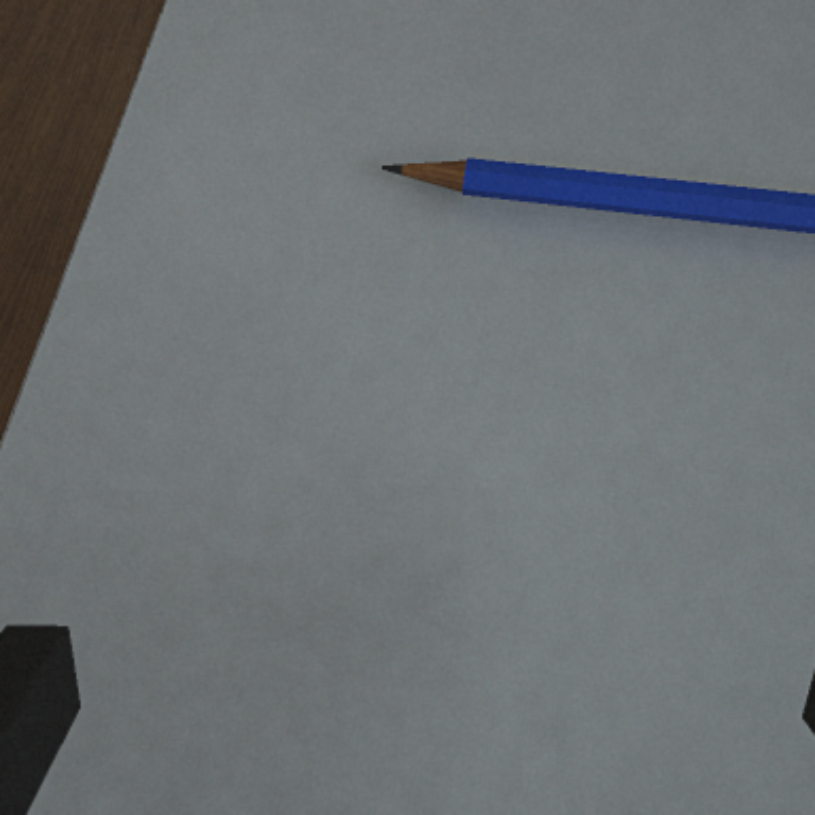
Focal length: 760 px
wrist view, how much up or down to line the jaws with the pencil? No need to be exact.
Just 0.05 m up.

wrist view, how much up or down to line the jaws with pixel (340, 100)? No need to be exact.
Just 0.07 m up.

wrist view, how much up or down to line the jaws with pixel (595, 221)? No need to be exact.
Just 0.04 m up.

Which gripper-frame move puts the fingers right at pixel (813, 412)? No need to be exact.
The fingertips need to go 0.09 m right, 0.00 m up and 0.08 m forward.

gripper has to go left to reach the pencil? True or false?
false

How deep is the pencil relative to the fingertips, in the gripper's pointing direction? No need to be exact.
Approximately 0.13 m.

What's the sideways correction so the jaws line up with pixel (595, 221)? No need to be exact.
0.05 m right.

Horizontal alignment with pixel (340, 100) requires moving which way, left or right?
Going by the photo, left.

